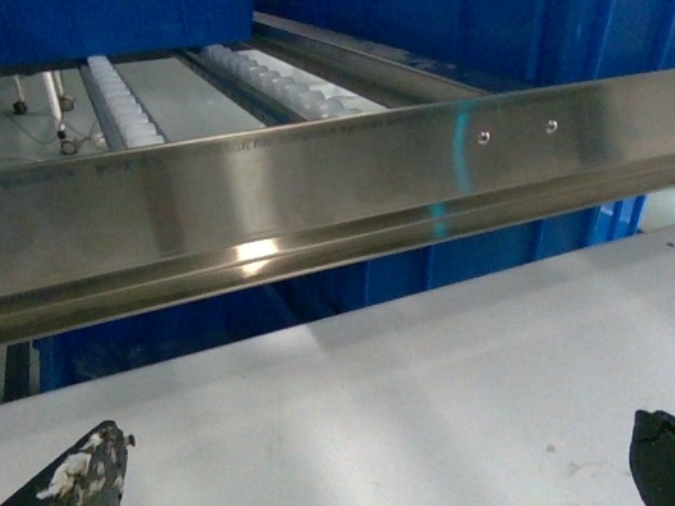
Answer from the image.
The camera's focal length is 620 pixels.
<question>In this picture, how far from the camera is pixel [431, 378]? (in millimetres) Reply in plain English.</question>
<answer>In camera coordinates, pixel [431, 378] has a depth of 436mm.</answer>
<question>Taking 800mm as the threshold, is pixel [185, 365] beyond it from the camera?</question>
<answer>no</answer>
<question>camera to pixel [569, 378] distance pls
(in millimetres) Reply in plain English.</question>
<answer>The camera sees pixel [569, 378] at a depth of 443mm.</answer>
